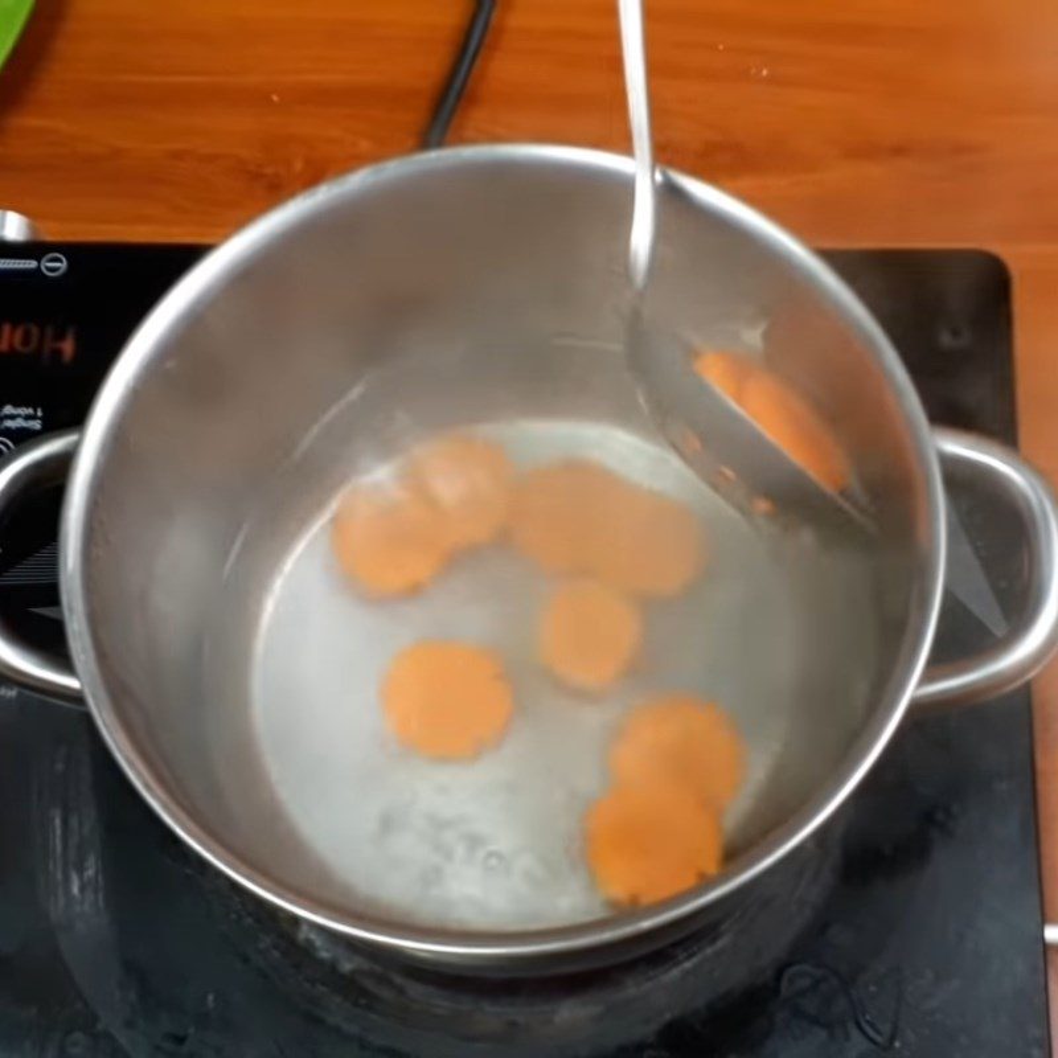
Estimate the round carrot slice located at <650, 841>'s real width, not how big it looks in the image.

roughly 40 millimetres

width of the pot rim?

I'd put it at 211 millimetres.

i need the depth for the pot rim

I'd estimate 579 millimetres.

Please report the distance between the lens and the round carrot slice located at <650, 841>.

That's 708 millimetres.

